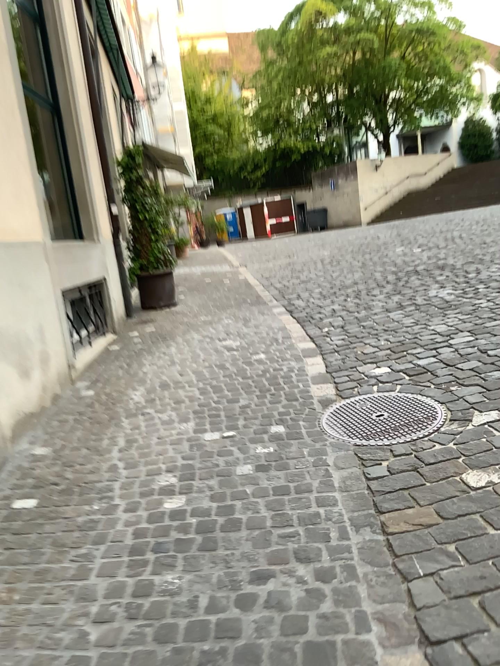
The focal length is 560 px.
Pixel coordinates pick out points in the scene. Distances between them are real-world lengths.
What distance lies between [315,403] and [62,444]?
1.59 metres

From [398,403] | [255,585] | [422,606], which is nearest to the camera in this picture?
[422,606]

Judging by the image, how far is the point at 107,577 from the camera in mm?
2129

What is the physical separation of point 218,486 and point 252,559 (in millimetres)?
581

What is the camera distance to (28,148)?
4020 millimetres

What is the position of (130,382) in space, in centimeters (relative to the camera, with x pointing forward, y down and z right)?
(437, 40, -95)

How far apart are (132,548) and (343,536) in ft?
2.82

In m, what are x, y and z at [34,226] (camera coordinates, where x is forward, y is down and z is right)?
(3.97, -0.75, -1.55)

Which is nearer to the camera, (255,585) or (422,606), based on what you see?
(422,606)

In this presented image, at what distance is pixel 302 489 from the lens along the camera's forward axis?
2.58 meters

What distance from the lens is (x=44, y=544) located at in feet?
7.82

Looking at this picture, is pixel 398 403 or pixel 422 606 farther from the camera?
pixel 398 403

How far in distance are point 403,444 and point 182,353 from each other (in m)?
2.57

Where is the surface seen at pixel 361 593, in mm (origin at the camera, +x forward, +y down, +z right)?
(1896, 896, 379)

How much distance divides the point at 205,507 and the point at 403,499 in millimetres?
876

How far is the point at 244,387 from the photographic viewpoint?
13.1 ft

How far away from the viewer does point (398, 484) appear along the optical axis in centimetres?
253

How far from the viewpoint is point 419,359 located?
160 inches

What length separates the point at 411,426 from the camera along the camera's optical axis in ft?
10.1

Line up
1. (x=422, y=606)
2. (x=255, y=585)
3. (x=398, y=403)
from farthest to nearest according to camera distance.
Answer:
(x=398, y=403) > (x=255, y=585) > (x=422, y=606)

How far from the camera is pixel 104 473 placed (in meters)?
2.93

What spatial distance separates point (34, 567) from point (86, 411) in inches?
66.3
